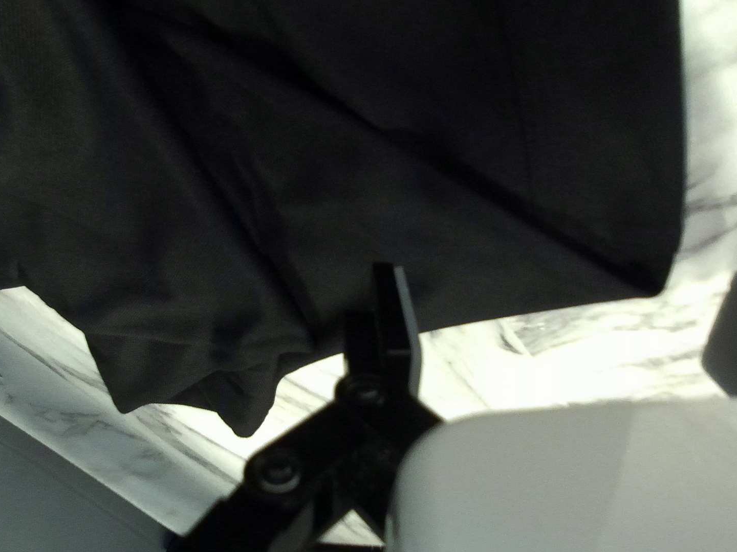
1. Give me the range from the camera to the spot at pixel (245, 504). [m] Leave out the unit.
0.087
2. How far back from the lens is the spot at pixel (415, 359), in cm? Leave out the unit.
11.0
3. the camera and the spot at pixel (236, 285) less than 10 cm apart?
no
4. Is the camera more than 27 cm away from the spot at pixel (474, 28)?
no
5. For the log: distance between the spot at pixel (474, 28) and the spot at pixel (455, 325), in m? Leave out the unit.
0.100
